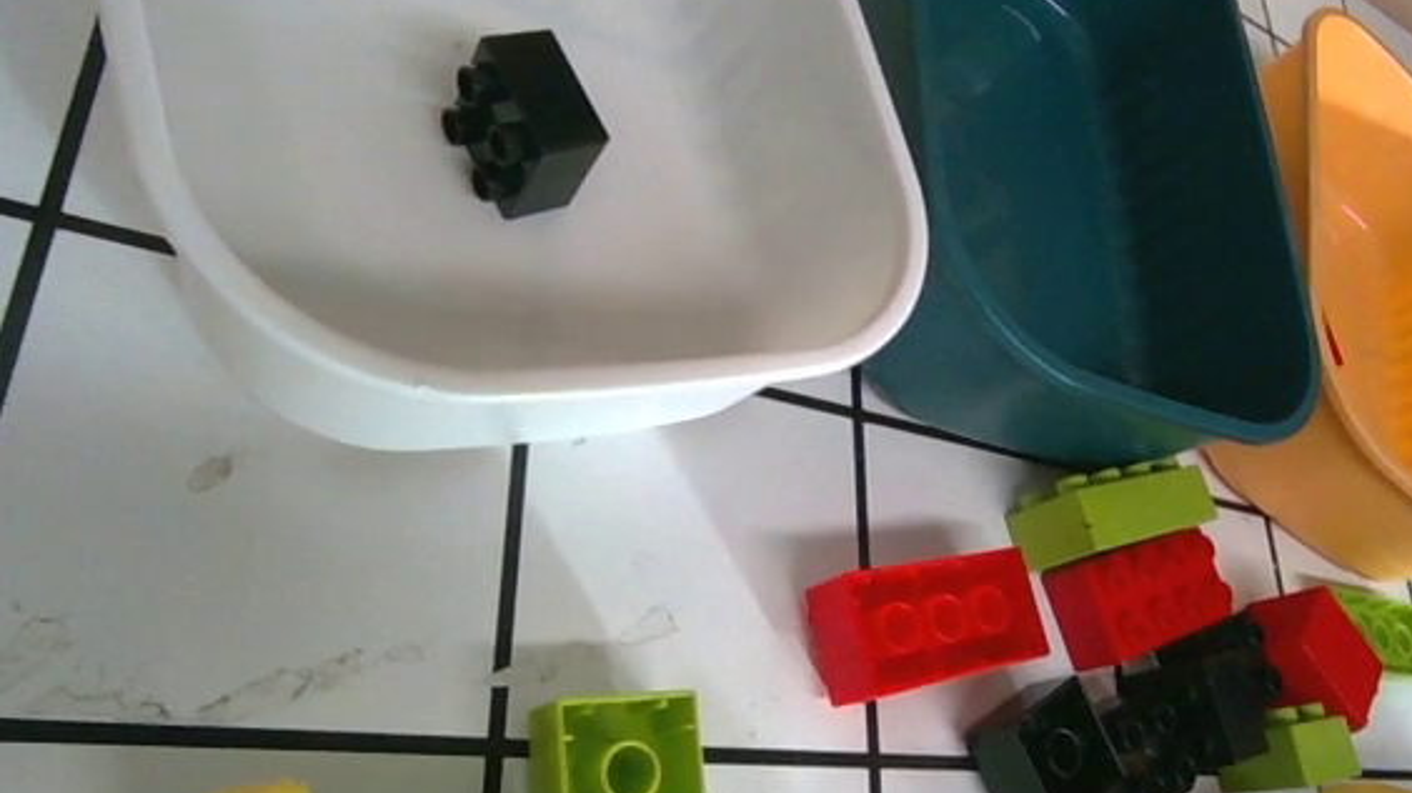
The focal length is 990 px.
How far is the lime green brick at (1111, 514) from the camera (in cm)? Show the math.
Physical size ≈ 2.3 cm
Edges: (1099, 473), (1120, 545)
Size in pixels = √((1120 − 1099)² + (545 − 473)²) = 75 px
Depth = focal length × physical size ÷ size in pixels = 990 × 2.3 ÷ 75 = 30.4 cm
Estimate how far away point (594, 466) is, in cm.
24.5
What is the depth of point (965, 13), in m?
0.389
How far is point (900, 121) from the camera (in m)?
0.263
